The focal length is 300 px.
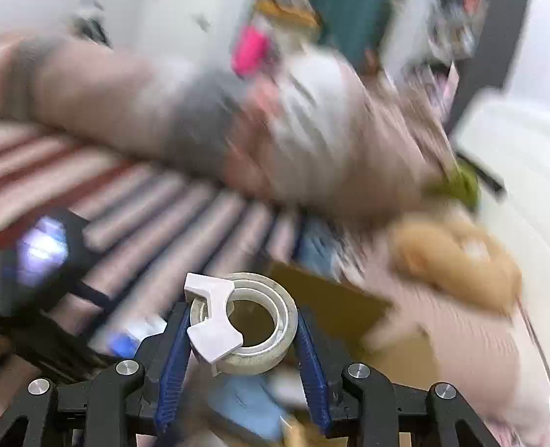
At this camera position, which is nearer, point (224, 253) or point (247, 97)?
point (224, 253)

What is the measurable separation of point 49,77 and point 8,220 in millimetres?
445

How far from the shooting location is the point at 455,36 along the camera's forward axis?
59.86 inches

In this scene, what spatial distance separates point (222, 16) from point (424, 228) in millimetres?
3134

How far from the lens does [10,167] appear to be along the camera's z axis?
452mm

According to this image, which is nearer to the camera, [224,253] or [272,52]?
[224,253]

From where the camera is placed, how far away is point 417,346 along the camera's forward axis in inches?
9.38

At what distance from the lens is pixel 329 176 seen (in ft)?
2.051

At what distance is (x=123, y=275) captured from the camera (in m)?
0.381

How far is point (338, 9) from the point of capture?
2.318 metres

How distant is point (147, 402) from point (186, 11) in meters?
3.622

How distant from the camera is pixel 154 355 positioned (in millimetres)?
84

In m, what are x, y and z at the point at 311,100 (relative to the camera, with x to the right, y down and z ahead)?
(0.078, -0.250, 0.579)

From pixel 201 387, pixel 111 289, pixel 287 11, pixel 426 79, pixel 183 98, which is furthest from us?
pixel 287 11

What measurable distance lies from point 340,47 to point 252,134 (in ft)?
8.059

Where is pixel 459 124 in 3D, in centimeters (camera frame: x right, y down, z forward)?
(95.1, -50.4, 127.3)

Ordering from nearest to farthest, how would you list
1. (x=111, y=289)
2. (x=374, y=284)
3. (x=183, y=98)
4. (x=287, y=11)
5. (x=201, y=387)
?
1. (x=201, y=387)
2. (x=111, y=289)
3. (x=374, y=284)
4. (x=183, y=98)
5. (x=287, y=11)

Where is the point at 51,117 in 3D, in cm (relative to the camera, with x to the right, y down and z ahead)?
(-59.0, -29.8, 61.3)

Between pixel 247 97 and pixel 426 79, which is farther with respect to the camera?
pixel 426 79

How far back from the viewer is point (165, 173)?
66.1cm

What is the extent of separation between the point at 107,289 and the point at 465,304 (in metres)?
0.578

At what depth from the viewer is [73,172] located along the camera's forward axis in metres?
0.530

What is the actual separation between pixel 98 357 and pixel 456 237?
0.701 m
